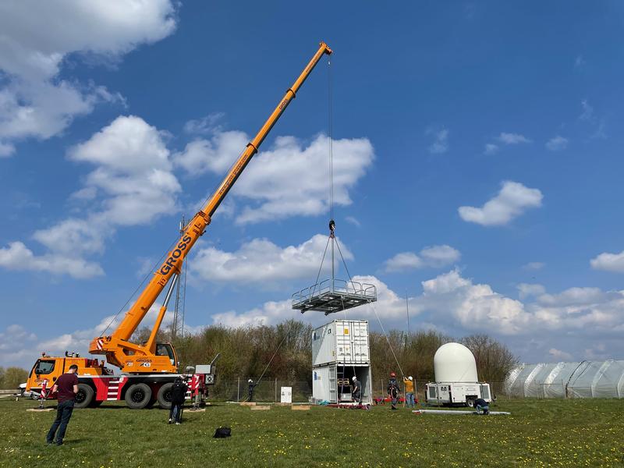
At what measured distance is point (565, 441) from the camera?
1249 centimetres

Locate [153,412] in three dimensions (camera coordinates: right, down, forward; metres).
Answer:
(-7.09, 7.96, 20.78)

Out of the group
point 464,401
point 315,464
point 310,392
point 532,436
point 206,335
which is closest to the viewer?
point 315,464

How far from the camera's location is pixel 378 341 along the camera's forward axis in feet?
173

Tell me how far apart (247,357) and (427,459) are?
3713 cm

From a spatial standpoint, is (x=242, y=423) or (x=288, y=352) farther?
(x=288, y=352)

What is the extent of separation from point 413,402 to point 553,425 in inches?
541

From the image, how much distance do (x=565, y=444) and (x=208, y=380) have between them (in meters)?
17.1

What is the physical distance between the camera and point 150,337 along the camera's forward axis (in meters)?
24.4

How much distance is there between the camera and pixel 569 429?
15242 mm

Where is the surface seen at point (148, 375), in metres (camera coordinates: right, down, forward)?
(-8.33, 7.22, 23.72)

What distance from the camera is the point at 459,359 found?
29125 millimetres

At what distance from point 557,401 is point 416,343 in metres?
20.8

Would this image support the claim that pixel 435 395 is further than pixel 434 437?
Yes

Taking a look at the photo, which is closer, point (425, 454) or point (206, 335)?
point (425, 454)

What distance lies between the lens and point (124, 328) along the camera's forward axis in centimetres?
2347

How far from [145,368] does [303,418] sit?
9.86 meters

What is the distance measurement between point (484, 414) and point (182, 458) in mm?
14851

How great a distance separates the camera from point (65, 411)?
11.6 meters

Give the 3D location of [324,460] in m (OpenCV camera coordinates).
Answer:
(0.25, 4.78, 9.80)

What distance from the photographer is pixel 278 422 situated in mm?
16281

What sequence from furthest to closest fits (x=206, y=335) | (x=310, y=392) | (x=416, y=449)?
1. (x=206, y=335)
2. (x=310, y=392)
3. (x=416, y=449)

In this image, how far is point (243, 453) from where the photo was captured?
10.3 meters
